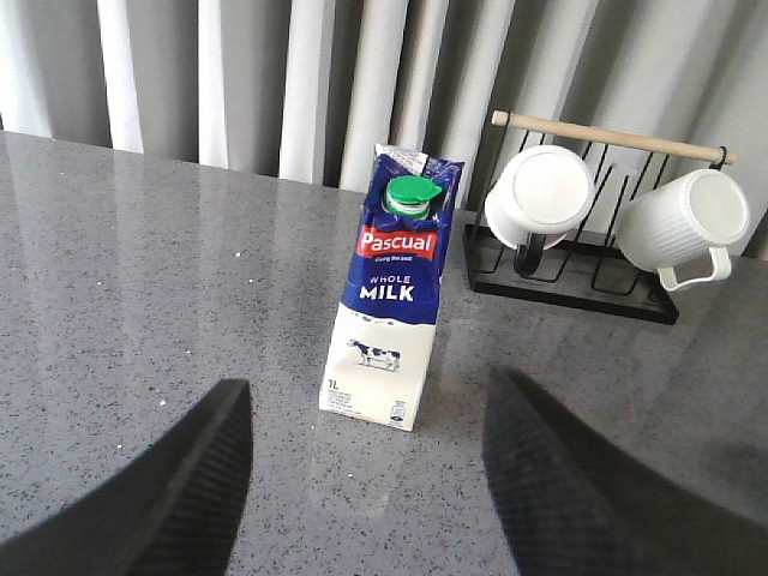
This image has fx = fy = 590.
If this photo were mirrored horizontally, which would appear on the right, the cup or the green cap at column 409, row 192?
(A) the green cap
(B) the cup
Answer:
A
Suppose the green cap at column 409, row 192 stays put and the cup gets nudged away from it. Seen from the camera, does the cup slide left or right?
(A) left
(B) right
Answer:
B
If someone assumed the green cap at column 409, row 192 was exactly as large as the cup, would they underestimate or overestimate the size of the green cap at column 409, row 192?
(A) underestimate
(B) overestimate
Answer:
B
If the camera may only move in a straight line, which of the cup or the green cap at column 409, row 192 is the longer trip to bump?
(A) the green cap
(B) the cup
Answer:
B
